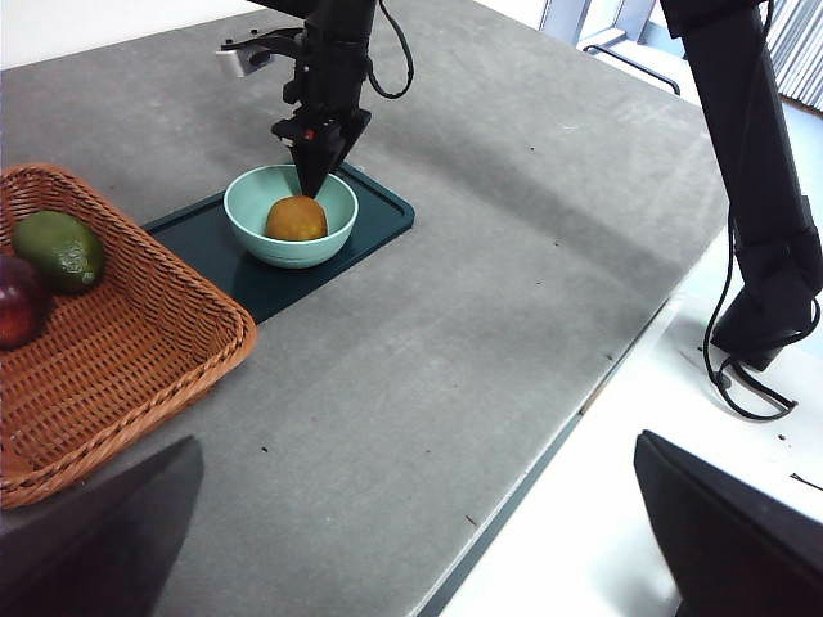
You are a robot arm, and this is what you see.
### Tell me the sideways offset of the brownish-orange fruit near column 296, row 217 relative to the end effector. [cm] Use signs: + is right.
-11.6

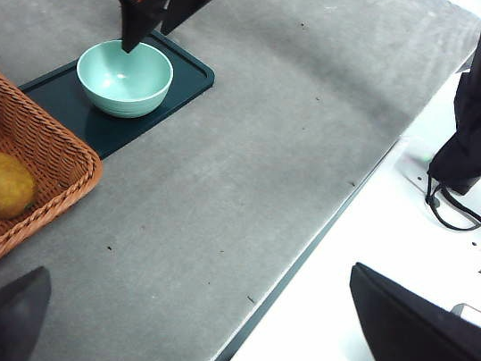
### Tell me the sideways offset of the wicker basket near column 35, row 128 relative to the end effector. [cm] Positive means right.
-18.7

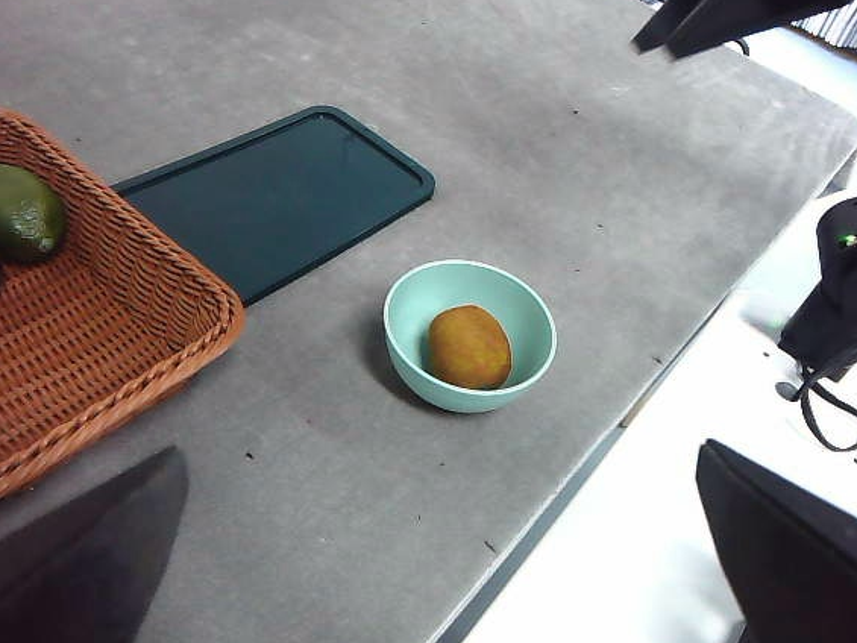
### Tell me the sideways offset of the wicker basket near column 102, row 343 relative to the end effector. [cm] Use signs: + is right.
-22.6

